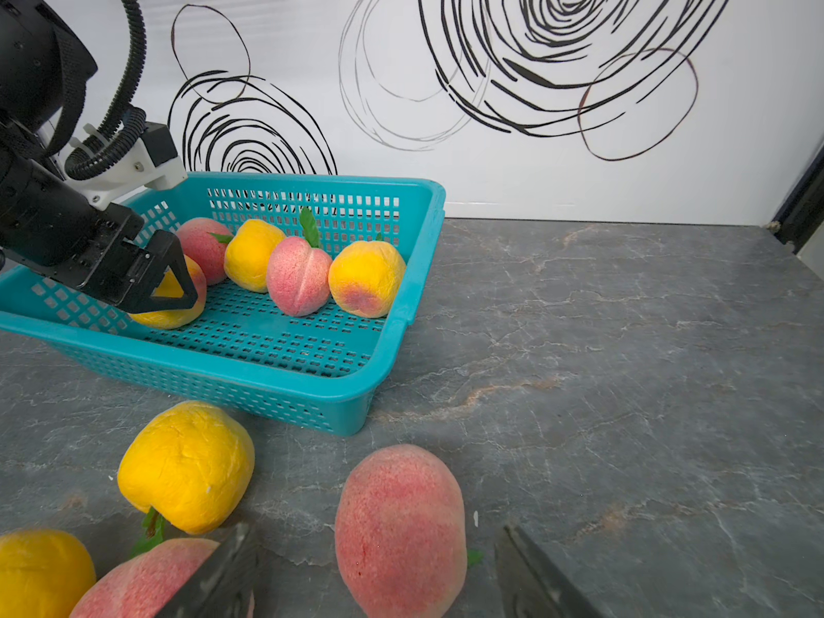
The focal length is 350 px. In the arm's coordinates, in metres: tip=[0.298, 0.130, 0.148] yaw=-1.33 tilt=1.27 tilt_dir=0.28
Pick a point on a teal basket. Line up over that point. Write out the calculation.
Teal basket: at (238, 340)
Where the gripper would land: (412, 582)
Offset right in the picture ≈ -0.173 m
Offset up in the picture ≈ 0.206 m
Picture right, in the arm's axes = (cos(yaw), sin(yaw)) = (cos(-1.33), sin(-1.33)) = (0.238, -0.971)
Picture up, in the arm's axes = (-sin(yaw), cos(yaw)) = (0.971, 0.238)
Move = offset right × picture right + offset up × picture up = -0.173 × (0.238, -0.971) + 0.206 × (0.971, 0.238) = (0.159, 0.217) m
New position = tip + move = (0.298, 0.130) + (0.159, 0.217) = (0.457, 0.347) m
Distance to move = √(0.159² + 0.217²) = 0.269 m
Lined up to begin with (within 0.02 m)? 0.269 ≥ 0.02, so no
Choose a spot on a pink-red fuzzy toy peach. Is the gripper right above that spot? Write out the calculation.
Pink-red fuzzy toy peach: at (399, 516)
Where the gripper would land: (412, 582)
Offset right in the picture ≈ -0.005 m
Offset up in the picture ≈ 0.023 m
Picture right, in the arm's axes = (cos(yaw), sin(yaw)) = (cos(-1.33), sin(-1.33)) = (0.238, -0.971)
Picture up, in the arm's axes = (-sin(yaw), cos(yaw)) = (0.971, 0.238)
Move = offset right × picture right + offset up × picture up = -0.005 × (0.238, -0.971) + 0.023 × (0.971, 0.238) = (0.021, 0.010) m
New position = tip + move = (0.298, 0.130) + (0.021, 0.010) = (0.319, 0.140) m
Distance to move = √(0.021² + 0.010²) = 0.023 m
Lined up (within 0.02 m)? 0.023 ≥ 0.02, so no
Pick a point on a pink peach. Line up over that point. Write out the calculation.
Pink peach: at (200, 245)
Where the gripper would land: (412, 582)
Offset right in the picture ≈ -0.221 m
Offset up in the picture ≈ 0.293 m
Picture right, in the arm's axes = (cos(yaw), sin(yaw)) = (cos(-1.33), sin(-1.33)) = (0.238, -0.971)
Picture up, in the arm's axes = (-sin(yaw), cos(yaw)) = (0.971, 0.238)
Move = offset right × picture right + offset up × picture up = -0.221 × (0.238, -0.971) + 0.293 × (0.971, 0.238) = (0.232, 0.284) m
New position = tip + move = (0.298, 0.130) + (0.232, 0.284) = (0.530, 0.414) m
Distance to move = √(0.232² + 0.284²) = 0.367 m
Lined up to begin with (within 0.02 m)? 0.367 ≥ 0.02, so no
